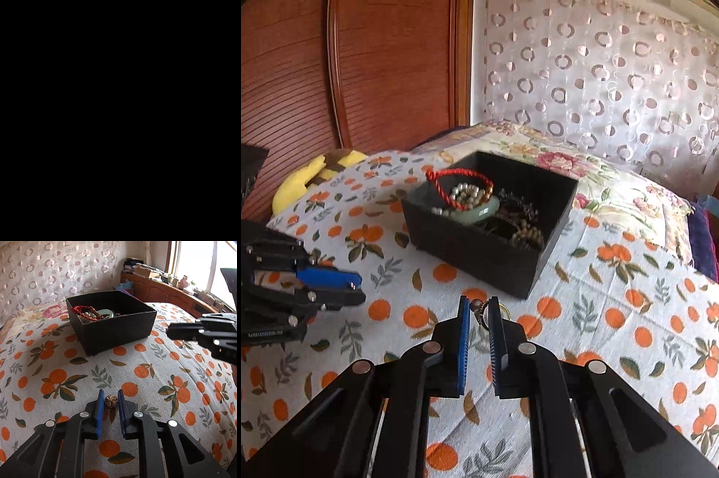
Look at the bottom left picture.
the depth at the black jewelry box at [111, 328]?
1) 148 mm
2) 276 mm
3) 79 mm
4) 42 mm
1) 148 mm
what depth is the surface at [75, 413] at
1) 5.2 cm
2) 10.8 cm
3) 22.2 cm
2) 10.8 cm
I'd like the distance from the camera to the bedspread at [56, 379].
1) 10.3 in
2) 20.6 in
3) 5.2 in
3) 5.2 in
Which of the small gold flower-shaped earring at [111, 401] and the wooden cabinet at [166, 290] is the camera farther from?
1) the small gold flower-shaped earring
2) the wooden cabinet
2) the wooden cabinet
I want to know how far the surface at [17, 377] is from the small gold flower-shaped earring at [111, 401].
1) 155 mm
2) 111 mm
1) 155 mm
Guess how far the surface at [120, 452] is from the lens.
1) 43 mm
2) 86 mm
2) 86 mm
